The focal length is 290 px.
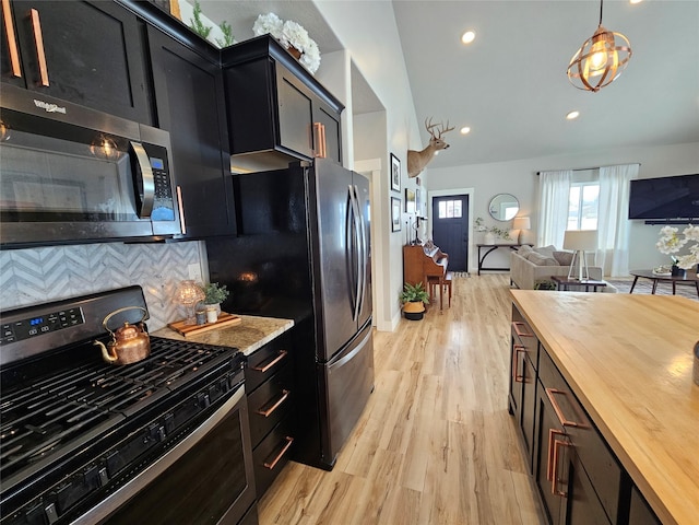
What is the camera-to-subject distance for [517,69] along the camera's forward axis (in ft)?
15.2

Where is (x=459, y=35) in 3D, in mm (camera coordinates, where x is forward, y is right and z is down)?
(4102, 1535, -3170)

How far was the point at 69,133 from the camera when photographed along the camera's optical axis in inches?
33.2

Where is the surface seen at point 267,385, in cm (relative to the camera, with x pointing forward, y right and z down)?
(142, -40, 60)

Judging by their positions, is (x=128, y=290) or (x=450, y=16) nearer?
(x=128, y=290)

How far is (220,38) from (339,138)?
0.96 metres

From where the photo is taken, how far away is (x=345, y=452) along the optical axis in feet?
5.96

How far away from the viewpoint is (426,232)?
7637 millimetres

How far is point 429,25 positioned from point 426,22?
77 millimetres

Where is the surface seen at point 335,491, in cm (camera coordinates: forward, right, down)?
(155, -7, 121)

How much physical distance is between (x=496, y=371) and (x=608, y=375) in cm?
198

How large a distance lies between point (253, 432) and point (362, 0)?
3351mm

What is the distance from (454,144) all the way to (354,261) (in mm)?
6090

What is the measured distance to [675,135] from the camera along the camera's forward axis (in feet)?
19.7

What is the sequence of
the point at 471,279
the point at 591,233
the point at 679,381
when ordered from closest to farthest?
the point at 679,381, the point at 591,233, the point at 471,279

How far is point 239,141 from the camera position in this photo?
1538 mm

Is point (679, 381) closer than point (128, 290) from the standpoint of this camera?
Yes

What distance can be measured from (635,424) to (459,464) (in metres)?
1.27

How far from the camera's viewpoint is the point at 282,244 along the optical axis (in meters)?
1.55

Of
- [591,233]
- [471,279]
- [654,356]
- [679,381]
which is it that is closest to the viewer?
[679,381]

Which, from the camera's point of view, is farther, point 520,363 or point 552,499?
point 520,363

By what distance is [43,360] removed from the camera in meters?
1.01

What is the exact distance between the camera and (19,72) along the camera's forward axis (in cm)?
77
